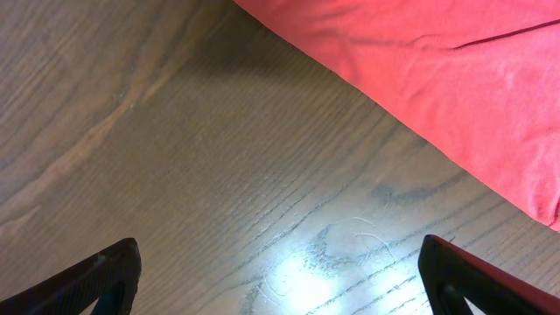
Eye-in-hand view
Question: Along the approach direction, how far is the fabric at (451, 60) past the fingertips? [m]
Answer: 0.151 m.

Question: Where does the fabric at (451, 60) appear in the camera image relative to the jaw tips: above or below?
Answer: Above.

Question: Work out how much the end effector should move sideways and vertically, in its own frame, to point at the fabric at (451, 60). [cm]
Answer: 13.0 cm to the right; 4.9 cm up.

